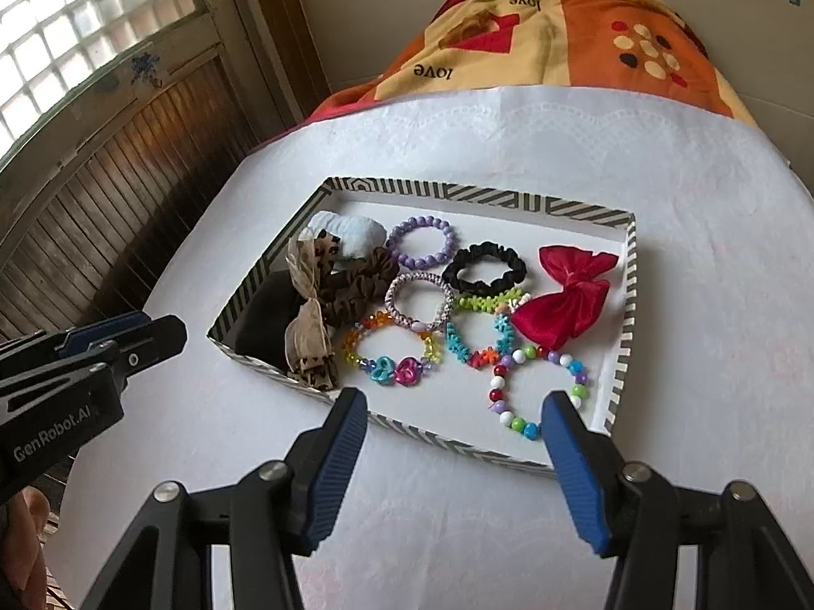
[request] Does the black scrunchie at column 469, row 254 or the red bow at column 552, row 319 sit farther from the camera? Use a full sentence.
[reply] In this photo, of the black scrunchie at column 469, row 254 and the red bow at column 552, row 319, the more distant one is the black scrunchie.
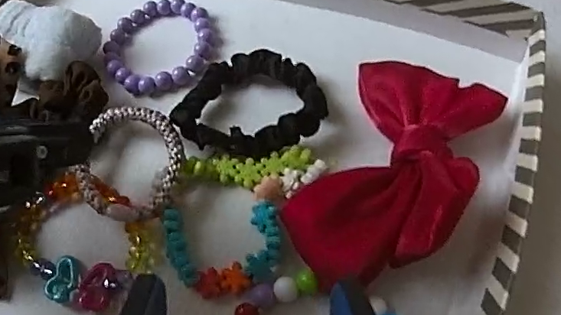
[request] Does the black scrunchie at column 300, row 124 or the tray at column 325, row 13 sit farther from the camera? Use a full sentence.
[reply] In this photo, of the black scrunchie at column 300, row 124 and the tray at column 325, row 13, the more distant one is the tray.
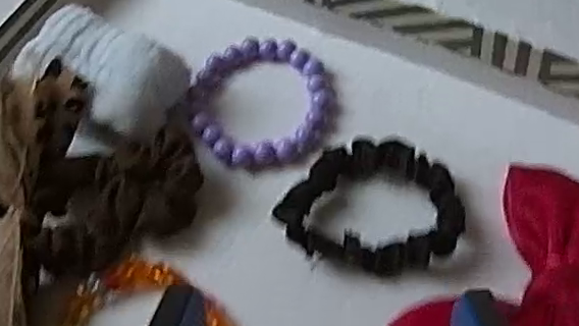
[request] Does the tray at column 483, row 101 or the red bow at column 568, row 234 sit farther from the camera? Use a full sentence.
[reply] In this photo, of the tray at column 483, row 101 and the red bow at column 568, row 234, the more distant one is the tray.
